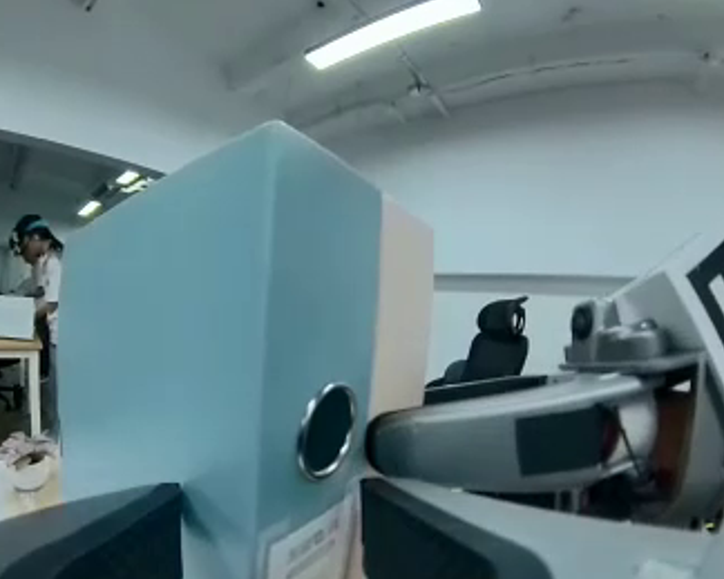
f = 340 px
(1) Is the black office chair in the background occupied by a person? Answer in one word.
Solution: No
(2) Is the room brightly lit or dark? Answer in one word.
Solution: Bright
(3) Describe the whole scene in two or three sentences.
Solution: A light blue binder with a metal-ringed finger hole stands close to the camera, between dark gripper fingers, with a grey mechanical part to its right. Behind it is a white-walled room with a black office chair, and a person stands near a table on the left. Bright lights are mounted on the ceiling.
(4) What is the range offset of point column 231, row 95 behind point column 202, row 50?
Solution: 0.39 meters
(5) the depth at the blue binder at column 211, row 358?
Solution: 0.08 meters
